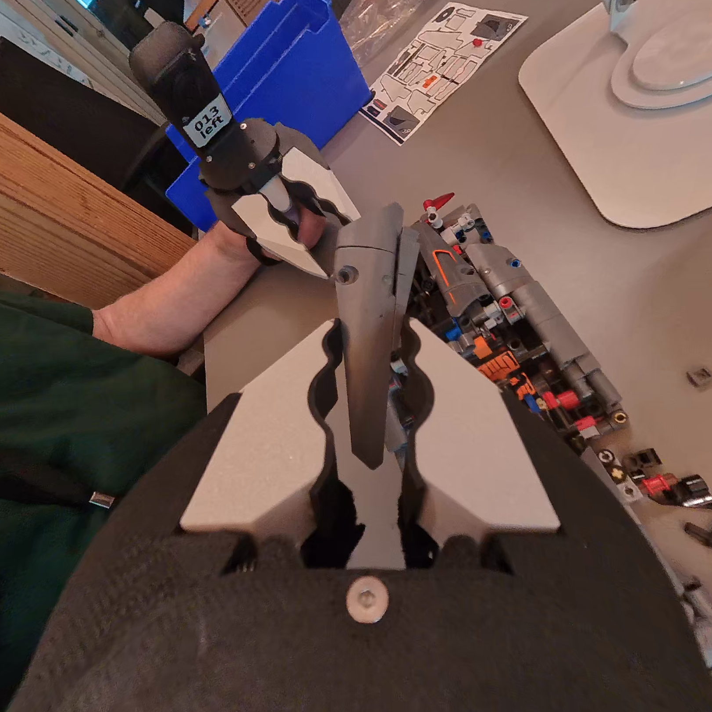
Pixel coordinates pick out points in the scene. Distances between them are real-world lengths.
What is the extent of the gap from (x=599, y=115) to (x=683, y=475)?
0.817ft

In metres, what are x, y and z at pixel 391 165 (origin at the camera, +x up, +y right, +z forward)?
(0.203, 0.039, 0.375)

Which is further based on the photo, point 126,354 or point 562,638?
point 126,354

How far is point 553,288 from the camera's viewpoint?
22.7cm

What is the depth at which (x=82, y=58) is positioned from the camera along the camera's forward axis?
12.227ft

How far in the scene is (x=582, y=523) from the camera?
0.062m

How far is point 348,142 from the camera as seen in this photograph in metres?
0.441

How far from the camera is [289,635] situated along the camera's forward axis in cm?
4.6

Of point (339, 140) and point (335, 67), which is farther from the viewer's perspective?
point (339, 140)

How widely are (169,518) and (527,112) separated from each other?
374 mm

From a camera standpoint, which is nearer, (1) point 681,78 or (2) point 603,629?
(2) point 603,629

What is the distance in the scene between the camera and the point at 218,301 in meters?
0.457

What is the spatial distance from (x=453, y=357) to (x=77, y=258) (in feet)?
2.484

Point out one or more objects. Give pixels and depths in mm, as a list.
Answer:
- grey panel (370, 321): 138 mm

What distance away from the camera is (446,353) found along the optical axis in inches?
4.28

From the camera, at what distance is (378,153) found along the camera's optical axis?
15.60 inches

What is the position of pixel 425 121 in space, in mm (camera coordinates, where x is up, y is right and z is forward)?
(248, 74, 368)

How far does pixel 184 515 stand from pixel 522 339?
0.193 metres
